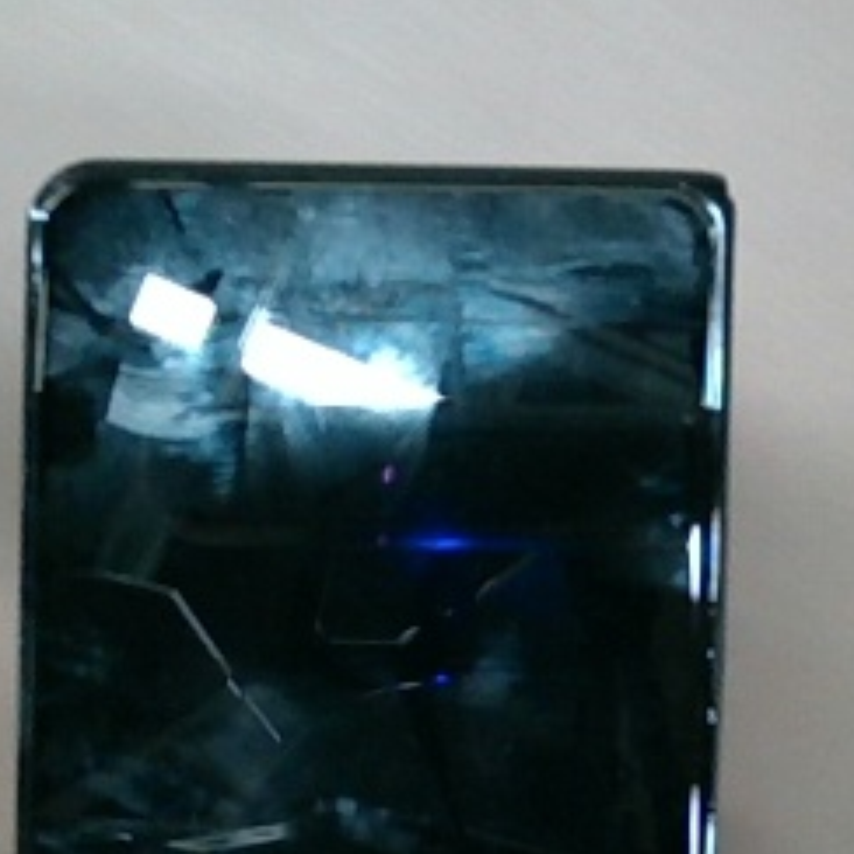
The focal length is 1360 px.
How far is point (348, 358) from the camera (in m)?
0.134
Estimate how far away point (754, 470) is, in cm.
20.0
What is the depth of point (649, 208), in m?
0.132
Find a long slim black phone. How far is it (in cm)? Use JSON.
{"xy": [379, 425], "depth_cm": 13.4}
